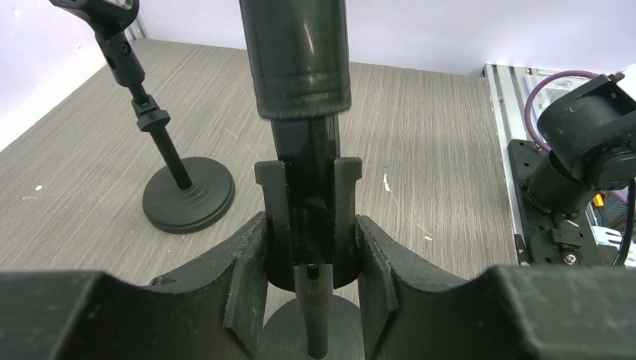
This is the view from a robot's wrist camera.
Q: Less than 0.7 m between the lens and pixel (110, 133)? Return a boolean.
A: true
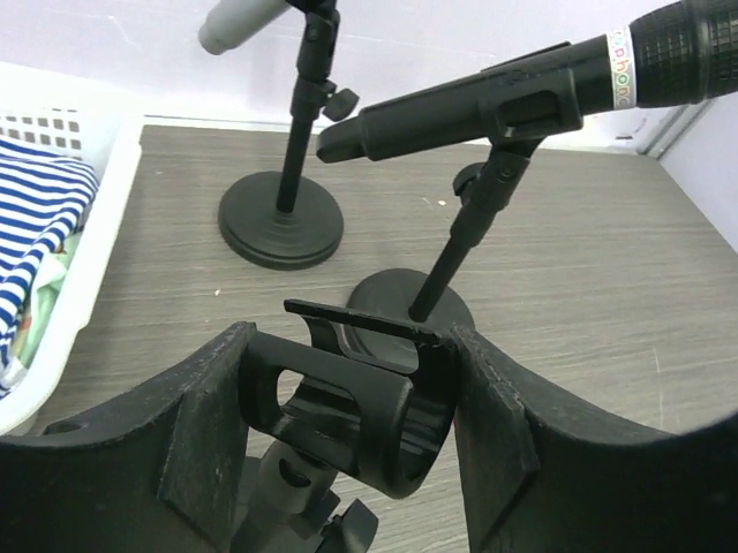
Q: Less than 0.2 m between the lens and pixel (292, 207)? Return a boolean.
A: false
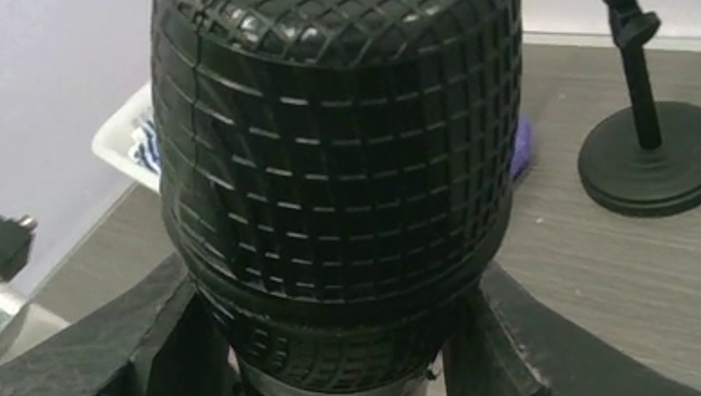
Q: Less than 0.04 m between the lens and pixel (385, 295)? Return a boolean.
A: false
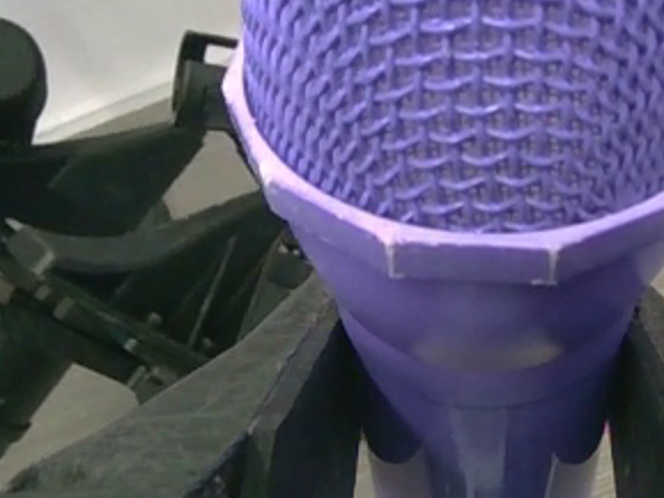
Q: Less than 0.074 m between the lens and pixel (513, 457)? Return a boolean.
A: false
